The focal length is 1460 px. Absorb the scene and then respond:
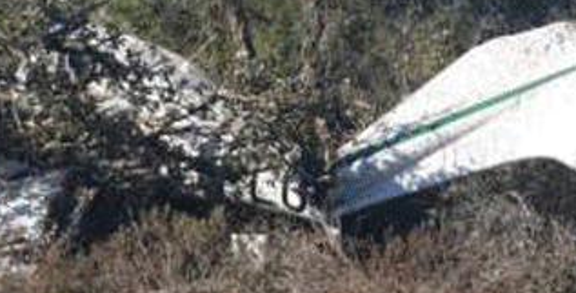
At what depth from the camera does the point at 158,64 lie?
8.57 m

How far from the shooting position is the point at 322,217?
26.3 feet

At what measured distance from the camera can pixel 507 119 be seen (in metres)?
8.03

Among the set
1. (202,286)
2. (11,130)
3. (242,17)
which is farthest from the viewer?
(242,17)

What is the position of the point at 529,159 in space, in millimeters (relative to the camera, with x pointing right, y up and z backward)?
(1280, -67, -7758)

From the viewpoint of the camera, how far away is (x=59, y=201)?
759cm

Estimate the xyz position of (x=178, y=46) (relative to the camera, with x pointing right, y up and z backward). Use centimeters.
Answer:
(-96, 88, -1279)

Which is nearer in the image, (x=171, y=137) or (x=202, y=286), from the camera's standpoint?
(x=202, y=286)

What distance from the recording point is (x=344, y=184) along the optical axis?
8159 millimetres

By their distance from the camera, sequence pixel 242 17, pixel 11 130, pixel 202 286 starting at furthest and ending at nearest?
pixel 242 17 > pixel 11 130 > pixel 202 286

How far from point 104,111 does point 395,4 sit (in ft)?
25.6

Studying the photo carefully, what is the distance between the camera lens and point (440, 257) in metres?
6.78

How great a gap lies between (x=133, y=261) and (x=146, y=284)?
11.2 inches

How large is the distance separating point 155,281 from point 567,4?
17.8 meters

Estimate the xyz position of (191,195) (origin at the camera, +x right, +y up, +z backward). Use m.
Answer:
(-0.53, -0.27, -8.09)

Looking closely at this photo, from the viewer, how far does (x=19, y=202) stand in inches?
297

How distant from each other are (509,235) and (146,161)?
7.26ft

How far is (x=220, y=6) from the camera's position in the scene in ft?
44.1

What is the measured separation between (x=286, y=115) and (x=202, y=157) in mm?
529

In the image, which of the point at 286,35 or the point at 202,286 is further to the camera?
the point at 286,35

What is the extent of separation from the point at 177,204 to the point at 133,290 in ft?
6.18

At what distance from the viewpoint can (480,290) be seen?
6.39m
